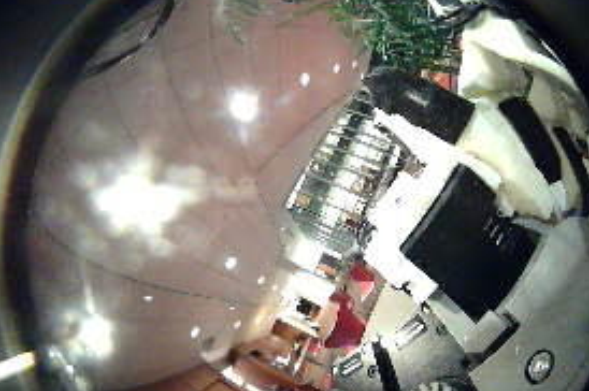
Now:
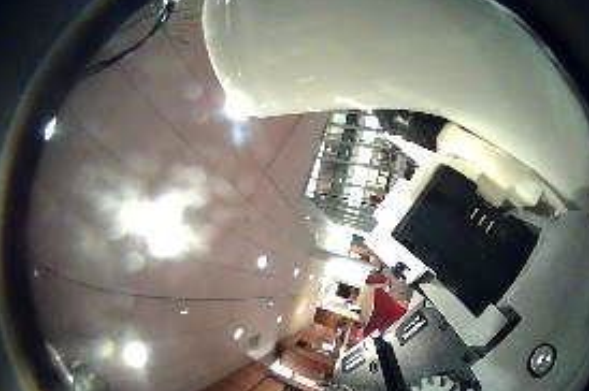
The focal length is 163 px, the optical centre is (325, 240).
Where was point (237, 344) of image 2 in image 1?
[192, 343]
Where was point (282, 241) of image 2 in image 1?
[254, 246]
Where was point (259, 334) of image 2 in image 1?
[214, 336]
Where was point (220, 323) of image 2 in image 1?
[181, 317]
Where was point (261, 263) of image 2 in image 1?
[229, 264]
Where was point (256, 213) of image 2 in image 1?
[236, 214]
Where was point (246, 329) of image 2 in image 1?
[202, 330]
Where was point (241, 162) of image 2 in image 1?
[233, 161]
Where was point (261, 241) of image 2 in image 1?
[234, 242]
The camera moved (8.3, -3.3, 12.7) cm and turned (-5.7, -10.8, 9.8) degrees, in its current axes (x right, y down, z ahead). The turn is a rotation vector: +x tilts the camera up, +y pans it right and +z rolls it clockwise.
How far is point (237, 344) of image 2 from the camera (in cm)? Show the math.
Match in image 1: (192, 343)
Lens distortion: too large to triangulate
Estimated depth ≈ 321.2 cm
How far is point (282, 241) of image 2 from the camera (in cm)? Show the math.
Match in image 1: (254, 246)
Lens distortion: small
With the camera's turn undone = (254, 246) rotated by (5.7, 10.8, -9.8) degrees = (289, 239)
Parallax in x = 289 - 282 = 7 px, too small to triangulate
Estimated depth ≈ 396.5 cm
